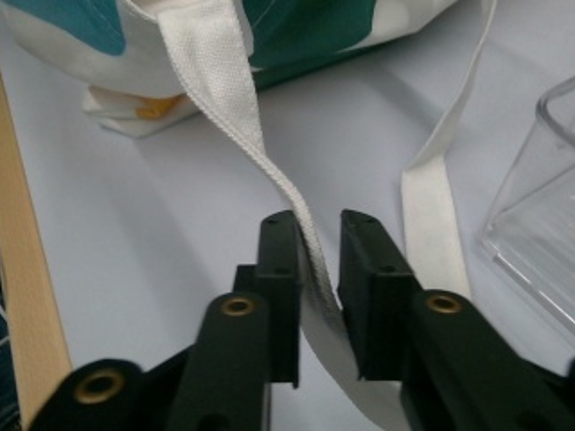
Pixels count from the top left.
For this image, determine the depth of pixel [453, 173]. Use cm. Reply in plain English. -> The depth is 20.3 cm.
I want to know how far pixel [353, 241] is from the camera. Use cm. Reply in plain English. -> Looks like 8.9 cm.
Does pixel [45, 374] appear closer to the camera than pixel [286, 119] in this picture? Return a boolean. -> True
